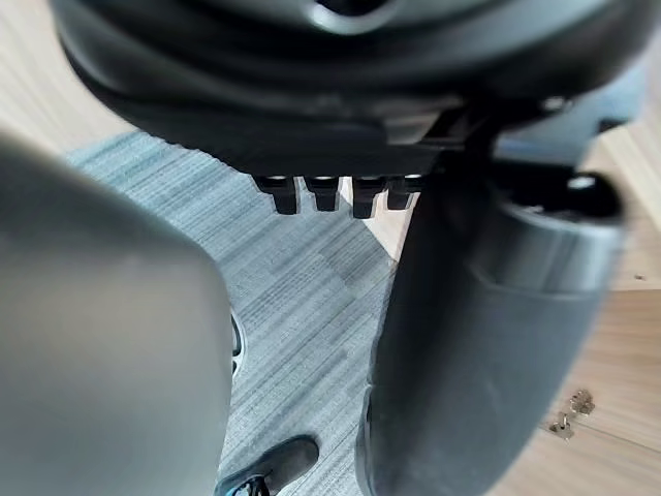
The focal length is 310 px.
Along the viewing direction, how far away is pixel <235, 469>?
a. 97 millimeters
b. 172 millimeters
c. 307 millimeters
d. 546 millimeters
d.
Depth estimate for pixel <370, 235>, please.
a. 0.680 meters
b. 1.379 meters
a.
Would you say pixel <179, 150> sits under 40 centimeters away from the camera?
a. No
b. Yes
a.
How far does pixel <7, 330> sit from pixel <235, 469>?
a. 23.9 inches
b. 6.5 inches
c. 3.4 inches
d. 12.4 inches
a.
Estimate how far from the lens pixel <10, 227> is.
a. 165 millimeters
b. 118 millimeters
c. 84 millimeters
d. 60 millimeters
b.
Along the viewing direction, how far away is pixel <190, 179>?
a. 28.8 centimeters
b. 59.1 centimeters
b.
